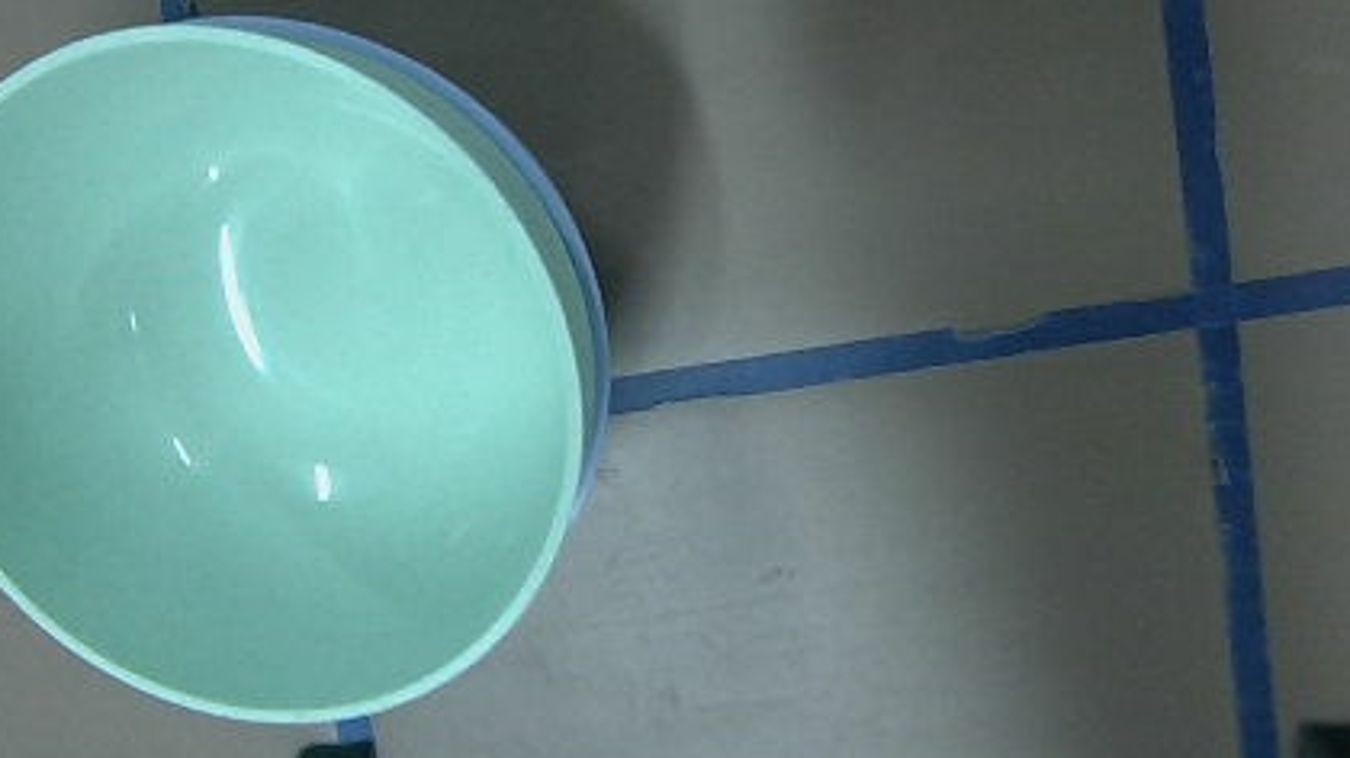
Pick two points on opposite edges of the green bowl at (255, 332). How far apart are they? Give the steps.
Real span ≈ 15.0 cm
Opposite edges: (106, 670), (378, 45)
Span in the image = √((378 − 106)² + (670 − 45)²) = 682 px
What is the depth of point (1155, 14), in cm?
36.9
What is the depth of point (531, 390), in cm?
37.0
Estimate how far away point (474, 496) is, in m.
0.364
